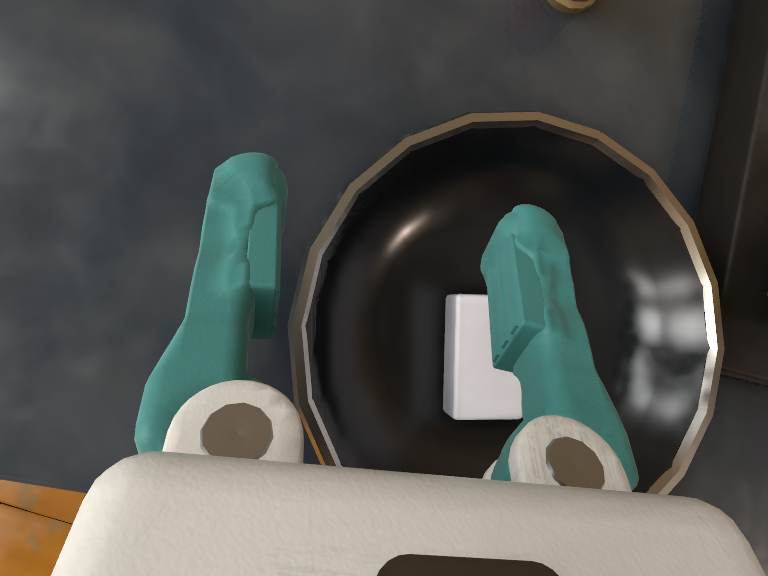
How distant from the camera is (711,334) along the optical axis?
7.19 inches

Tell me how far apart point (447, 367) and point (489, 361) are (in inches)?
0.69

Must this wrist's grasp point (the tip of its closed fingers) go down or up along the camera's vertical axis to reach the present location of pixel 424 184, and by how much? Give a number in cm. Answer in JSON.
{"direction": "up", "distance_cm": 2.3}

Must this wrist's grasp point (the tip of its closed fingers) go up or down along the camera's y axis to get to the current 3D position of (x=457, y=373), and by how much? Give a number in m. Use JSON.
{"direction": "down", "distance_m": 0.051}

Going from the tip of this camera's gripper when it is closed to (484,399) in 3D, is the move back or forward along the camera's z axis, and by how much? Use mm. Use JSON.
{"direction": "forward", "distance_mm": 67}

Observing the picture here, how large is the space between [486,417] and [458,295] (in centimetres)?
5.0

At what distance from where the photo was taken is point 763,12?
0.720 feet

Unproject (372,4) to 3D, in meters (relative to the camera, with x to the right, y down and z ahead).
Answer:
(-0.005, -0.123, 0.206)

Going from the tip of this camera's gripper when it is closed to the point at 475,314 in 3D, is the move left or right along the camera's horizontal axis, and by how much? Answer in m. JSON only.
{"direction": "right", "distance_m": 0.035}

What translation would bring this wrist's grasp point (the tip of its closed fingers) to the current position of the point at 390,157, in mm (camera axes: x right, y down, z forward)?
(0, -27, 40)

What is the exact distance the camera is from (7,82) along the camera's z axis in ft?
0.590

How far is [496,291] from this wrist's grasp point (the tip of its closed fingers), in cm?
3.2

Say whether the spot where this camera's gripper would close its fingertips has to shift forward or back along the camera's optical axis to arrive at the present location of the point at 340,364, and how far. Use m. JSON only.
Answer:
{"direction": "forward", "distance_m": 0.061}

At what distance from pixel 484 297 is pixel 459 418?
0.049 metres

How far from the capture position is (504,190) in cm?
20.0

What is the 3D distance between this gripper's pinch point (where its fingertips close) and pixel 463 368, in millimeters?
87

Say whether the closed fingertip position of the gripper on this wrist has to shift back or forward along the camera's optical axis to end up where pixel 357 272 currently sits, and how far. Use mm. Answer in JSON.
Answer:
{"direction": "forward", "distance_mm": 66}

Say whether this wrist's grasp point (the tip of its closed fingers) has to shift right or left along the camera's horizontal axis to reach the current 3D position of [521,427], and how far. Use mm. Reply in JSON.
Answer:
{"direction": "right", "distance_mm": 22}

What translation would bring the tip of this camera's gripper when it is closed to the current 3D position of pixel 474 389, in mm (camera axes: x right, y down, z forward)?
(34, 58, 66)

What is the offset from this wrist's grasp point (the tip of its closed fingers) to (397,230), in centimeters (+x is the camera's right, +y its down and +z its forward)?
(0.4, -0.6, 7.2)
